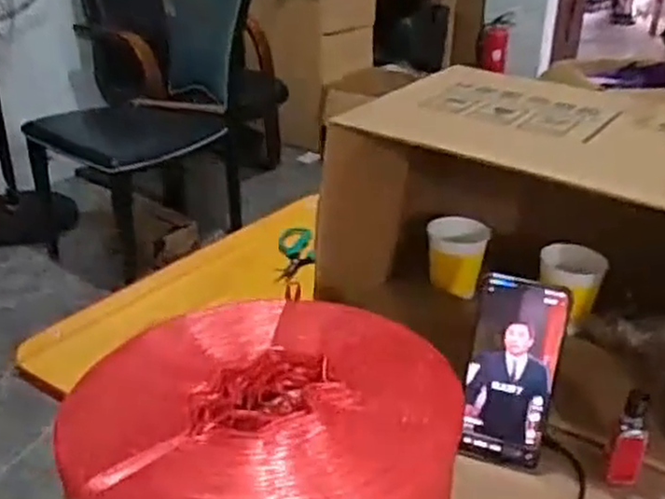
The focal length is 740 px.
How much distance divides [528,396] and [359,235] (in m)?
0.27

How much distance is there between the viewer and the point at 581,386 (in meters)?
0.74

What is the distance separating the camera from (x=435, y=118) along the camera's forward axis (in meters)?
0.71

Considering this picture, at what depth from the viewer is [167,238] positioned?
2.41 m

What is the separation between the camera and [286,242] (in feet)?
3.47

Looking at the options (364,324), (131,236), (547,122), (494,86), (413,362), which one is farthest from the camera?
(131,236)

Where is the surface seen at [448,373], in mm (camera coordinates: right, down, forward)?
(88, 95, 568)

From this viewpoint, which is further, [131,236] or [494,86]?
[131,236]

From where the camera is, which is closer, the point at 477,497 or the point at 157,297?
the point at 477,497

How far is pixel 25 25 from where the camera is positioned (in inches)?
103.00

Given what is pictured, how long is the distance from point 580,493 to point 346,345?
9.31 inches

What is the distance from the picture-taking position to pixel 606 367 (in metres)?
0.75

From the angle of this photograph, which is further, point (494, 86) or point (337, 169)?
point (494, 86)

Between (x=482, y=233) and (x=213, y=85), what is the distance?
1760mm

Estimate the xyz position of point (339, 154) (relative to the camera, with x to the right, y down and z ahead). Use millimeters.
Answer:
(7, -95, 746)

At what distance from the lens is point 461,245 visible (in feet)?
2.79

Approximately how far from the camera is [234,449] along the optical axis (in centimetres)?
49.8

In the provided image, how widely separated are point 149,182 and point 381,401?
192.5 cm

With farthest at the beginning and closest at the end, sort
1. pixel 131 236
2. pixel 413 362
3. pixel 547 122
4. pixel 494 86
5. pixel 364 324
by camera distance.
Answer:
pixel 131 236
pixel 494 86
pixel 547 122
pixel 364 324
pixel 413 362

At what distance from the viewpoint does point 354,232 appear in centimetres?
81.3

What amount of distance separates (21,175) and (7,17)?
22.09 inches

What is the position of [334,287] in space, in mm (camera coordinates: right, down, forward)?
(2, 43, 830)

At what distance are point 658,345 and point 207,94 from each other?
2.01 m
